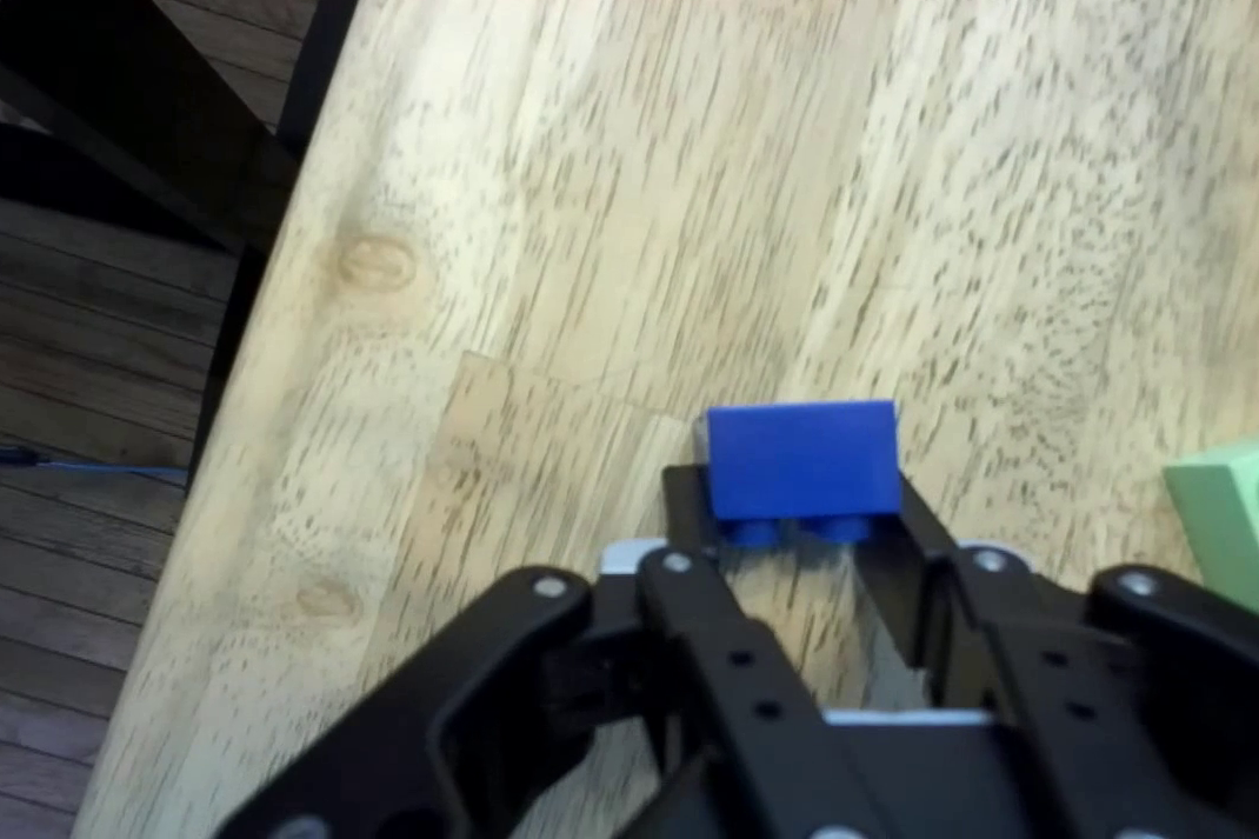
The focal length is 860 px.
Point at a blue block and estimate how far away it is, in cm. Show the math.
Pixel: (804, 464)
Opposite edges: (709, 478), (898, 467)
Apparent size = sqrt((898 - 709)^2 + (478 - 467)^2) = 189 px
Real size ≈ 3.3 cm
Distance from the camera = focal length * real size / apparent size = 860 * 3.3 / 189 = 15.0 cm
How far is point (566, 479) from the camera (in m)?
0.17
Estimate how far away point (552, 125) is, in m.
0.18
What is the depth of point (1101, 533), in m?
0.18
